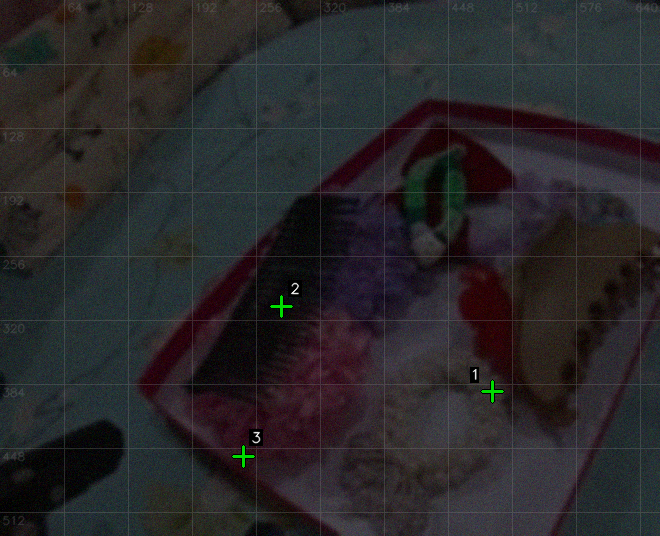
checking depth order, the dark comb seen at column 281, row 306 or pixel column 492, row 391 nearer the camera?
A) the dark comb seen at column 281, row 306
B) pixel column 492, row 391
B)
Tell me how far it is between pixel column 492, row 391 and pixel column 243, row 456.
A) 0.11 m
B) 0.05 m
A)
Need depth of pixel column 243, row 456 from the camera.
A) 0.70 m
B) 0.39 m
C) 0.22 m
C)
